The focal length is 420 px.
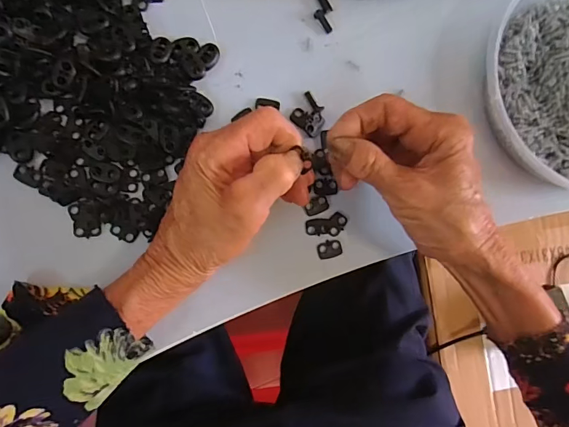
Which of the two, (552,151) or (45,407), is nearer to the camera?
(45,407)

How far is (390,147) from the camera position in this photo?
0.928 feet

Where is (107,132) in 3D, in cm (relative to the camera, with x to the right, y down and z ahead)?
(-12.6, -5.6, 30.5)

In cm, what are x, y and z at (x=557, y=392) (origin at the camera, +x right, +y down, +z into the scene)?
(17.8, 11.7, 26.0)

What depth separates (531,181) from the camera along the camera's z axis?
318 millimetres

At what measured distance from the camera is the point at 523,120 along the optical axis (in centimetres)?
32.1

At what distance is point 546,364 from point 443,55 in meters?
0.244

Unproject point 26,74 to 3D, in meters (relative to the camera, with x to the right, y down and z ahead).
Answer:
(-0.178, -0.094, 0.300)

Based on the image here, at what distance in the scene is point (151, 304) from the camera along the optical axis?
25.1 centimetres

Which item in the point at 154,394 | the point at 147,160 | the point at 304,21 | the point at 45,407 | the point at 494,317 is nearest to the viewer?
the point at 45,407

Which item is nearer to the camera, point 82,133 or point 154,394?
point 82,133

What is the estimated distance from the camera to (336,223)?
12.38 inches

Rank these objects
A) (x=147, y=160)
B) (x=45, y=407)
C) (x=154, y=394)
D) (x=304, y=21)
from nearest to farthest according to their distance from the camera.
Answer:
1. (x=45, y=407)
2. (x=147, y=160)
3. (x=304, y=21)
4. (x=154, y=394)

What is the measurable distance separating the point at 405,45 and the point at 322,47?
6.8cm

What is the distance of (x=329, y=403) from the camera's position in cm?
44.8

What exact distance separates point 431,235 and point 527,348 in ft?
0.339

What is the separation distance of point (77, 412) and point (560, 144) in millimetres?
382

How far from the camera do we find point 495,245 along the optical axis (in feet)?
0.816

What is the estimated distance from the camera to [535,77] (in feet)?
1.076

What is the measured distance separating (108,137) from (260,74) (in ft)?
0.400

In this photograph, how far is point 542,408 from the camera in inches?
10.76

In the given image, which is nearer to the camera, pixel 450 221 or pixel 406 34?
pixel 450 221

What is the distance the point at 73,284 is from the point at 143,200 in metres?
0.075
